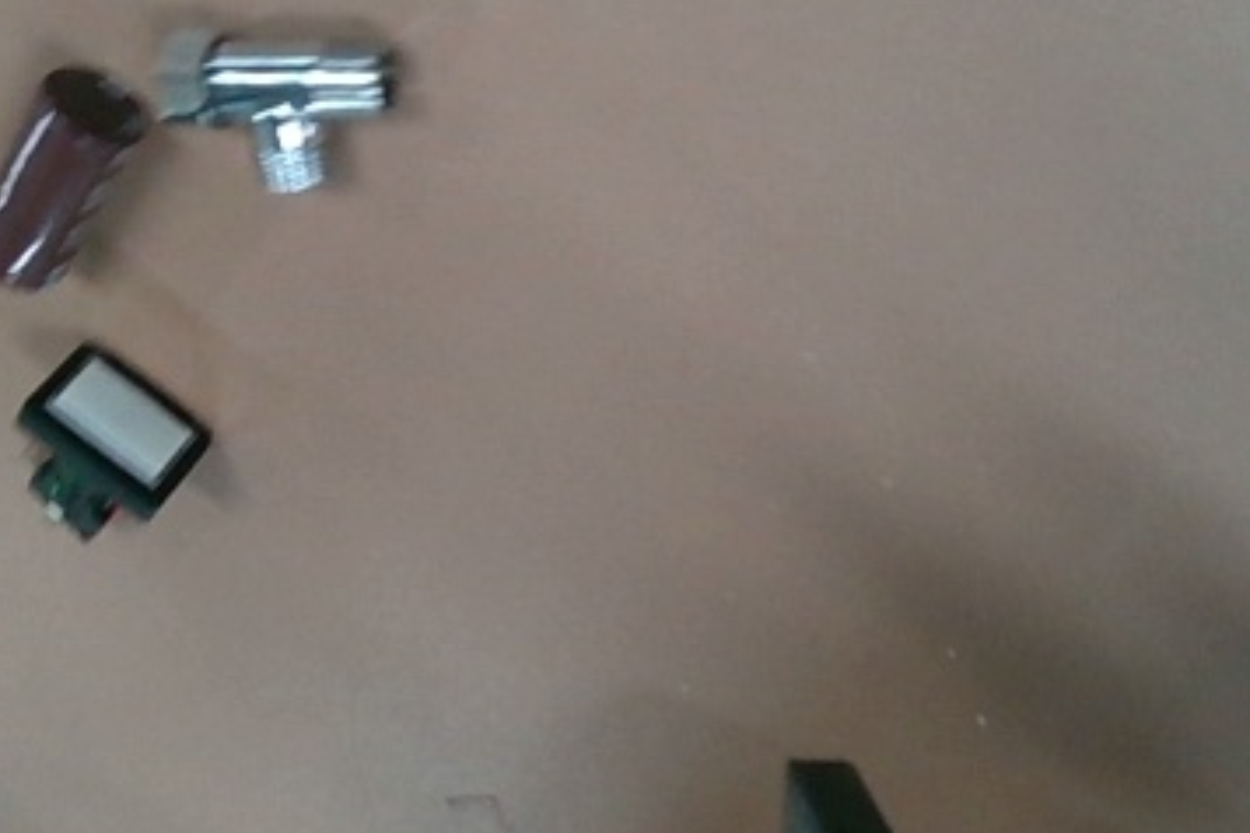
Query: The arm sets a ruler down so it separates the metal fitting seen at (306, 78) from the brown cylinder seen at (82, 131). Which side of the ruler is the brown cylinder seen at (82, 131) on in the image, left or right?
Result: left
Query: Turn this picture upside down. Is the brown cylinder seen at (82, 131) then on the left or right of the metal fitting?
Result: right
